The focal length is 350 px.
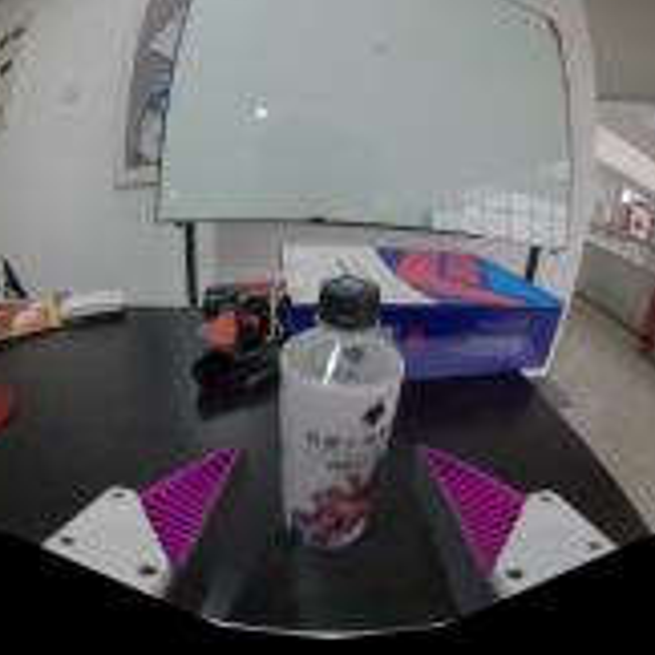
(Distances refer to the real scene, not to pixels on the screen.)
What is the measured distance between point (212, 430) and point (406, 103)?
2.857 ft

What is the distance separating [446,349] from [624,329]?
14.247 ft

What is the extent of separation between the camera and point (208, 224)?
1.211m

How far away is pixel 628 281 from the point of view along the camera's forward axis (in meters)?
3.180

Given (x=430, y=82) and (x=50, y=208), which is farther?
(x=50, y=208)

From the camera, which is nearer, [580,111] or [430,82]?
[430,82]

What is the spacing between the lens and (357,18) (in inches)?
26.29

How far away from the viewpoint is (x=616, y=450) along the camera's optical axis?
1395 mm

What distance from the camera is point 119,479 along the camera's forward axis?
0.253m

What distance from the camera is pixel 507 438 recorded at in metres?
0.345

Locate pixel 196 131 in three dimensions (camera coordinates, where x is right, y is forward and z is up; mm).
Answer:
(-329, 737, 484)

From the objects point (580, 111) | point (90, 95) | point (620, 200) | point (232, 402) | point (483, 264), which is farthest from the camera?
point (620, 200)

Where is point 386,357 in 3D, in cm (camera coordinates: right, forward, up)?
(3.0, 17.8, -1.5)

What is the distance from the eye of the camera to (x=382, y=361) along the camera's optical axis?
0.175 m

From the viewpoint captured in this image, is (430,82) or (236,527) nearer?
(236,527)

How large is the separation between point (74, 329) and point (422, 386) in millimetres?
554

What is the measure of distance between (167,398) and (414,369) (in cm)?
30.6

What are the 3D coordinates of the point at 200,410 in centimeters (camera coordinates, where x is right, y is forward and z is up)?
(-13.8, 36.0, -9.0)

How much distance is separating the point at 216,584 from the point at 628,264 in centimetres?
497.7

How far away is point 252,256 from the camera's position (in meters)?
1.279

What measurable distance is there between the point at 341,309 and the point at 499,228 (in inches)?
36.55

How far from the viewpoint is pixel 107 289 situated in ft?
4.230

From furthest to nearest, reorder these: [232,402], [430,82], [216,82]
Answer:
[430,82] → [216,82] → [232,402]
